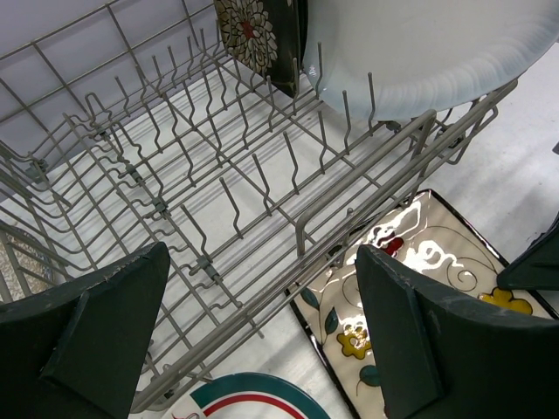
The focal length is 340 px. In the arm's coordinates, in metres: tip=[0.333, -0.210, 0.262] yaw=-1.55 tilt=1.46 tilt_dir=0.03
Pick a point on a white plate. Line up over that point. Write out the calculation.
White plate: pixel (435, 54)
Where the gripper would land: (295, 357)
Gap right in the picture: about 0.161 m
Gap up in the picture: about 0.262 m
Picture right, in the arm's axes = (cos(yaw), sin(yaw)) = (cos(-1.55), sin(-1.55)) = (0.021, -1.000)
Picture up, in the arm's axes = (-sin(yaw), cos(yaw)) = (1.000, 0.021)
Move = gap right * picture right + gap up * picture up = 0.161 * (0.021, -1.000) + 0.262 * (1.000, 0.021) = (0.265, -0.155) m
Target = tip + move = (0.333, -0.210) + (0.265, -0.155) = (0.598, -0.365) m
Distance to move = sqrt(0.265^2 + (-0.155)^2) = 0.307 m
Lined up to begin with (within 0.02 m)? 0.307 >= 0.02, so no
